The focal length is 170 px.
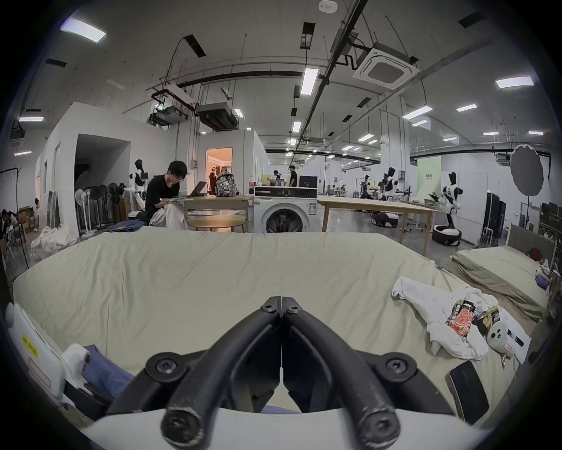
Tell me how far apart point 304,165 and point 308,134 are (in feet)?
6.248

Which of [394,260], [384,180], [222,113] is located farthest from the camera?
[222,113]

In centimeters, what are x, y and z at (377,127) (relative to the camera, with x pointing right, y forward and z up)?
(445.6, 598.8, 449.5)

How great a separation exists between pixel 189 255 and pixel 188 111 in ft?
21.874

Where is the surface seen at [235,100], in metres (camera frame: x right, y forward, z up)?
(-2.085, 6.073, 5.741)

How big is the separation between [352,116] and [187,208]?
30.697ft

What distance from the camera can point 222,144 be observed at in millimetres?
5851

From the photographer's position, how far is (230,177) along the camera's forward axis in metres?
1.704

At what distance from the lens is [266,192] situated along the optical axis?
4.865 feet

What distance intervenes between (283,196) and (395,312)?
4.229 ft

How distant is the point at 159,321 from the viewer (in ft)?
0.899

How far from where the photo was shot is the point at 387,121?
4.881m

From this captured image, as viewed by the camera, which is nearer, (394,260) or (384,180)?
(394,260)

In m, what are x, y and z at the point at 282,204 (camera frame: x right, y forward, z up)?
(0.011, 1.504, 0.191)

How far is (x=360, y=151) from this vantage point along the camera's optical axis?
24.054 ft

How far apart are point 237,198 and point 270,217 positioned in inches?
15.14

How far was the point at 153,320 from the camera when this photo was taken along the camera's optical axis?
0.272 meters

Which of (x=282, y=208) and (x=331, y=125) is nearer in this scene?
(x=282, y=208)

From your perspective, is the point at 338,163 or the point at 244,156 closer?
the point at 244,156

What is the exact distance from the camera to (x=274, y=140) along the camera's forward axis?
802.7 cm

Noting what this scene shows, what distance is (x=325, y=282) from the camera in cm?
48.7

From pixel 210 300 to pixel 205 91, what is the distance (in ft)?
24.550

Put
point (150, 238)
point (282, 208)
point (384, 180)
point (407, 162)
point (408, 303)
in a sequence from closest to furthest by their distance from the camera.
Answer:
point (408, 303) → point (150, 238) → point (282, 208) → point (384, 180) → point (407, 162)
